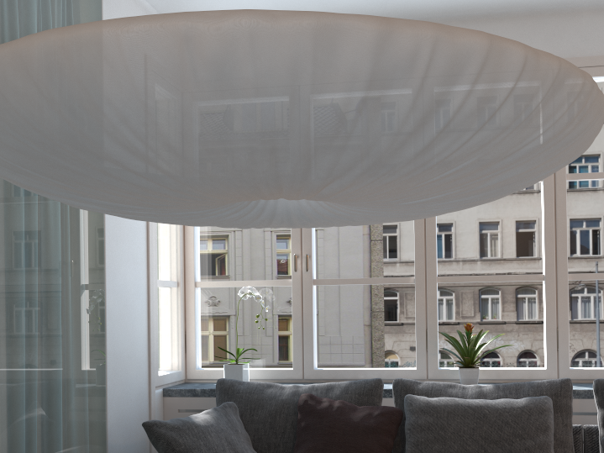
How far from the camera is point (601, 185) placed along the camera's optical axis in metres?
53.9

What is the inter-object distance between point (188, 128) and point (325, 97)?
23 cm

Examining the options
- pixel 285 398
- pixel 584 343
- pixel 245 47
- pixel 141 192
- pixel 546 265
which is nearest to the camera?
pixel 245 47

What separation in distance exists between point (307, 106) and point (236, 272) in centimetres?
6316

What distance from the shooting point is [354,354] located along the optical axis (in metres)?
59.6

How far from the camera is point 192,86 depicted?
3.76 ft

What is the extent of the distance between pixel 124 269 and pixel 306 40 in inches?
105

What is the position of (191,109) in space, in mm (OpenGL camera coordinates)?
(-169, 179, -1186)

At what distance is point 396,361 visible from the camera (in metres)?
59.2

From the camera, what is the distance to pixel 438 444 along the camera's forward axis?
10.1 feet

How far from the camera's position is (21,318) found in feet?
8.97

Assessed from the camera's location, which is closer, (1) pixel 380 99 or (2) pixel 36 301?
(1) pixel 380 99

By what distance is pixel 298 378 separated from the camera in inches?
161

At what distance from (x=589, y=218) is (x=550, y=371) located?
178 feet

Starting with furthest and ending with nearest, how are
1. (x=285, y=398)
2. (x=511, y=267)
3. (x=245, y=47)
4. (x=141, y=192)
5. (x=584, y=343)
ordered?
(x=511, y=267) > (x=584, y=343) > (x=285, y=398) > (x=141, y=192) > (x=245, y=47)

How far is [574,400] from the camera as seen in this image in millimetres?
3476

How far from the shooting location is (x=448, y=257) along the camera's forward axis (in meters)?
58.9

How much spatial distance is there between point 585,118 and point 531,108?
214 millimetres

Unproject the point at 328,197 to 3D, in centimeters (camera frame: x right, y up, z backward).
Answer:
(5, 6, -153)

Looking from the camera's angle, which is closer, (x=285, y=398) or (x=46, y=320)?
(x=46, y=320)

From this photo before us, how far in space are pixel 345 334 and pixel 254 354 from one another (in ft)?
26.8

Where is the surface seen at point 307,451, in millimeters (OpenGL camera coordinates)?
(20, -988, -3192)

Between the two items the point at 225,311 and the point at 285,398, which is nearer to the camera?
the point at 285,398
